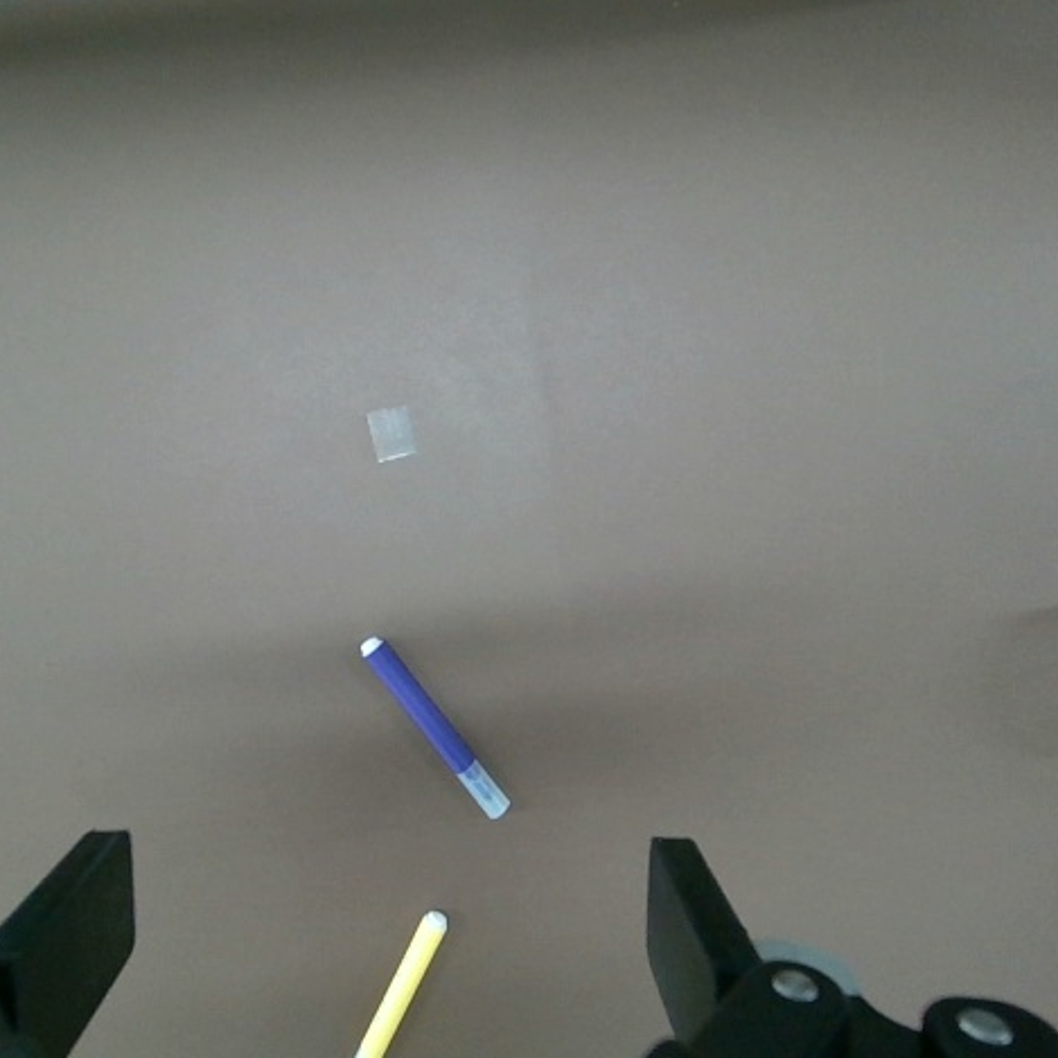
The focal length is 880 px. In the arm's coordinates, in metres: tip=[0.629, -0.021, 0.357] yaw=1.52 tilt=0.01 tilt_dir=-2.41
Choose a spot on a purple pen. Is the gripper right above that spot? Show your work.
Purple pen: at (380, 653)
Spot straight below the gripper: (438, 581)
Gap right in the picture ≈ -0.036 m
Gap up in the picture ≈ -0.041 m
Picture right, in the arm's axes = (cos(yaw), sin(yaw)) = (cos(1.52), sin(1.52)) = (0.051, 0.999)
Picture up, in the arm's axes = (-sin(yaw), cos(yaw)) = (-0.999, 0.051)
Move = gap right * picture right + gap up * picture up = -0.036 * (0.051, 0.999) + (-0.041) * (-0.999, 0.051) = (0.039, -0.038) m
Target = tip + move = (0.629, -0.021) + (0.039, -0.038) = (0.668, -0.059) m
Length of the move = sqrt(0.039^2 + (-0.038)^2) = 0.054 m
Lined up (within 0.02 m)? 0.054 >= 0.02, so no
